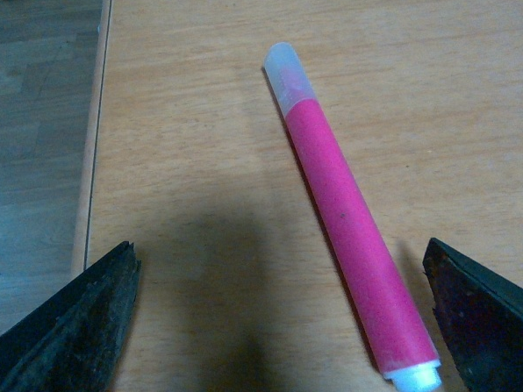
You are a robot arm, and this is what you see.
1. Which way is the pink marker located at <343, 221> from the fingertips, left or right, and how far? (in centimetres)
Just about 2.3 cm to the right.
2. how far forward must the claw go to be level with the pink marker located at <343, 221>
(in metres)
Around 0.011 m forward.
